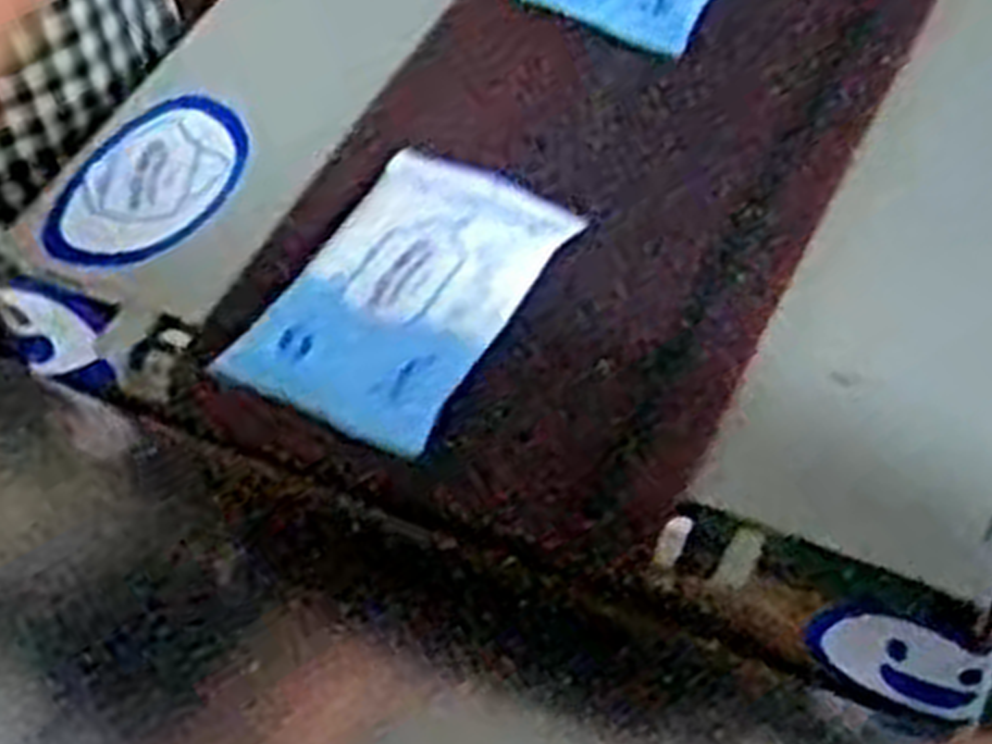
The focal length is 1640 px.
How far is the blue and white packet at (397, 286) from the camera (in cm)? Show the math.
Opposite edges: (489, 171), (311, 416)
Real span ≈ 12.2 cm
Apparent span = √((489 - 311)² + (416 - 171)²) = 303 px
Depth = focal length · real span / apparent span = 1640 · 12.2 / 303 = 66.0 cm
